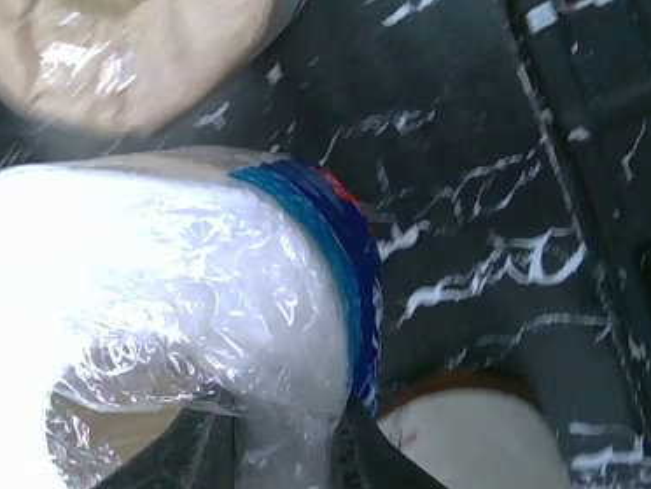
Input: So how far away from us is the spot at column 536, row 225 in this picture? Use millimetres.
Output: 329mm.
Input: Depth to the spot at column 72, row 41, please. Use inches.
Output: 7.8in.
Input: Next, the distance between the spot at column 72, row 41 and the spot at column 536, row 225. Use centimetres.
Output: 22.1cm.
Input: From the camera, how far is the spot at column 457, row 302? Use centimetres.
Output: 34.6cm.
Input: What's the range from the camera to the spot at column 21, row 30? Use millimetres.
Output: 194mm.
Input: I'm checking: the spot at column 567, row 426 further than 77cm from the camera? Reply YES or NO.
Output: NO.
